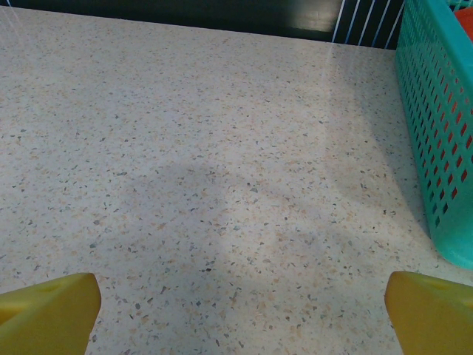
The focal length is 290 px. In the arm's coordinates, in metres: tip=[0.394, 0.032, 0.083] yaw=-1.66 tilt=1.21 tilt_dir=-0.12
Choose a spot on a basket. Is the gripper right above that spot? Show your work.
Basket: pixel (434, 53)
Going straight down, the gripper lands at: (233, 346)
Gap right in the image ≈ 0.135 m
Gap up in the image ≈ 0.161 m
Image right, in the arm's axes = (cos(yaw), sin(yaw)) = (cos(-1.66), sin(-1.66)) = (-0.089, -0.996)
Image up, in the arm's axes = (-sin(yaw), cos(yaw)) = (0.996, -0.089)
Move = gap right × image right + gap up × image up = 0.135 × (-0.089, -0.996) + 0.161 × (0.996, -0.089) = (0.148, -0.149) m
Target = tip + move = (0.394, 0.032) + (0.148, -0.149) = (0.542, -0.117) m
Length of the move = √(0.148² + (-0.149)²) = 0.210 m
Lined up (within 0.02 m)? 0.210 ≥ 0.02, so no
